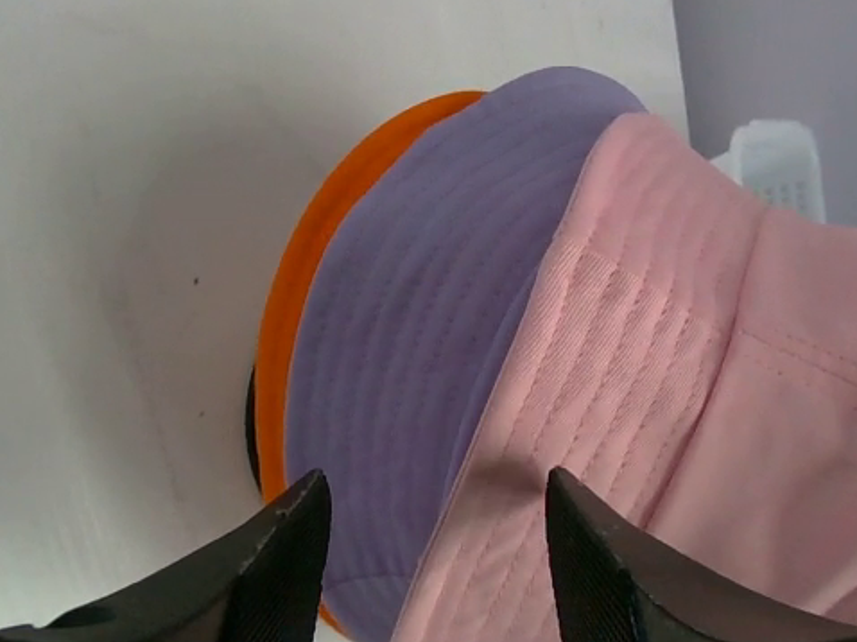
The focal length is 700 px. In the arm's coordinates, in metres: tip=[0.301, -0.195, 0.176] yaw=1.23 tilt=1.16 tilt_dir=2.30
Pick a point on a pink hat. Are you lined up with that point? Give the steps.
Pink hat: pixel (779, 388)
Spot straight below the gripper: (424, 480)
Gap right in the image: about 0.052 m
Gap up in the image: about 0.019 m
Image right, in the arm's axes = (cos(yaw), sin(yaw)) = (cos(1.23), sin(1.23)) = (0.334, 0.942)
Image up, in the arm's axes = (-sin(yaw), cos(yaw)) = (-0.942, 0.334)
Move = gap right * image right + gap up * image up = 0.052 * (0.334, 0.942) + 0.019 * (-0.942, 0.334) = (-0.001, 0.055) m
New position = tip + move = (0.301, -0.195) + (-0.001, 0.055) = (0.300, -0.140) m
Distance to move = sqrt((-0.001)^2 + 0.055^2) = 0.055 m
Lined up (within 0.02 m)? 0.055 >= 0.02, so no
